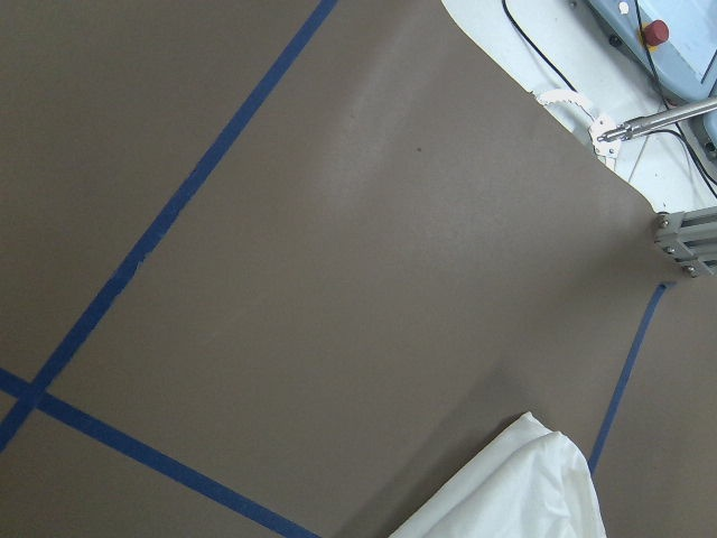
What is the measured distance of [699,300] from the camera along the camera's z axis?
52.4cm

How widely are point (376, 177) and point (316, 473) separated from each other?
0.214 m

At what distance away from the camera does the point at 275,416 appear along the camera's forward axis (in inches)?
13.49

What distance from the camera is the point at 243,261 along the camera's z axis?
13.59 inches

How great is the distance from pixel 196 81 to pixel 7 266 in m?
0.161

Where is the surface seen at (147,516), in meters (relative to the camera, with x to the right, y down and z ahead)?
(-0.125, 0.144, 0.307)

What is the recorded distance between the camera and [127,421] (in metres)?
0.308

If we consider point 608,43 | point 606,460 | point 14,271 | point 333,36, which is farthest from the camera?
point 608,43

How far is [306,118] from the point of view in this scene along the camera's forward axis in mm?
374

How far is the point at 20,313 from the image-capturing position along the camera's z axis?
29.2cm

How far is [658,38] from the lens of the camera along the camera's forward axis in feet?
2.074

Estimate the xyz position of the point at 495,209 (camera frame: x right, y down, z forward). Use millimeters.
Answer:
(114, -52, 434)

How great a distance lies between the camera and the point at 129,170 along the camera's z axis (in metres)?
0.323

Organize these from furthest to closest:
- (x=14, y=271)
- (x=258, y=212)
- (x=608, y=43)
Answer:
1. (x=608, y=43)
2. (x=258, y=212)
3. (x=14, y=271)

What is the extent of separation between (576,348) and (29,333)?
1.341 ft

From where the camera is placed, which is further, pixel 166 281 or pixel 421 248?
pixel 421 248

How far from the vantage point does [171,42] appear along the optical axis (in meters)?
0.341

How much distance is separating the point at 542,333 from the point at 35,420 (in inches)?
14.53

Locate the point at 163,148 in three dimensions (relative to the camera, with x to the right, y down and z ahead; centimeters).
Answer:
(-12.5, -7.9, 33.2)

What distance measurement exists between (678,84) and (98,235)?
70.4 cm

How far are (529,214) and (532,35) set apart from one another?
0.290 m

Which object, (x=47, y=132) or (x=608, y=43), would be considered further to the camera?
(x=608, y=43)
